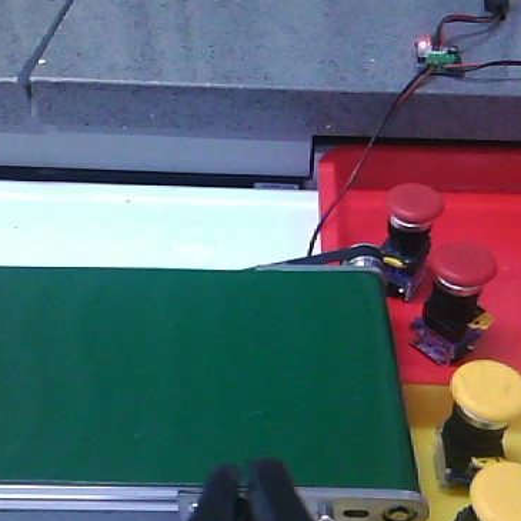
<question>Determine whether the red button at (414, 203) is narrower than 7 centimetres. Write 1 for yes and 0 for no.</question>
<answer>1</answer>
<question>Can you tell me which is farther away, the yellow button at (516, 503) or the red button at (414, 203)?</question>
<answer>the red button</answer>
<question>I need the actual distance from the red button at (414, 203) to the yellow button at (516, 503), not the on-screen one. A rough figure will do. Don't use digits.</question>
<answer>twenty-two centimetres</answer>
